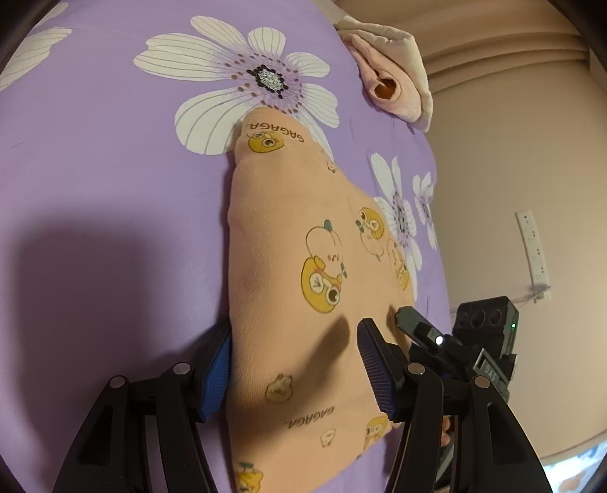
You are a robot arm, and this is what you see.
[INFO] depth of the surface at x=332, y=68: 286 mm.
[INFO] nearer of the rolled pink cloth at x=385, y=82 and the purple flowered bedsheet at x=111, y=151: The purple flowered bedsheet.
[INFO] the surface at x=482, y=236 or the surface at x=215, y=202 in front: The surface at x=215, y=202.
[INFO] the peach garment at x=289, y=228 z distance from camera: 112 mm.
